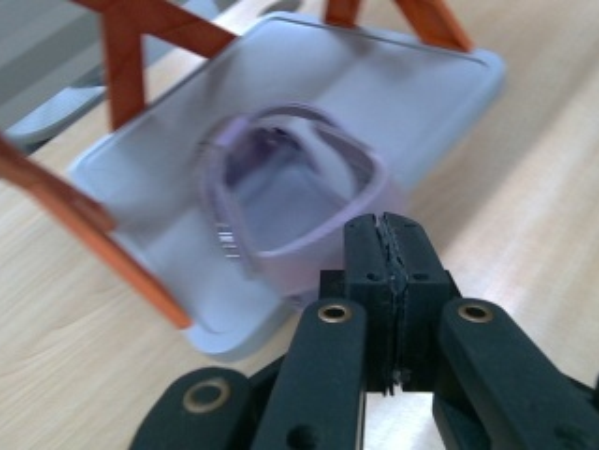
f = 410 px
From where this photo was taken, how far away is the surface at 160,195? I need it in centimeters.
28.5
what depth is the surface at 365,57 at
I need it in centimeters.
29.5
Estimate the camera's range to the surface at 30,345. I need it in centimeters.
25.7
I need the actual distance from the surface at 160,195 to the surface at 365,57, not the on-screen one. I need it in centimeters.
17.7
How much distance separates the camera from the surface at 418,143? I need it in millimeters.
221
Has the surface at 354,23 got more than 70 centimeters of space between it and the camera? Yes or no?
No.
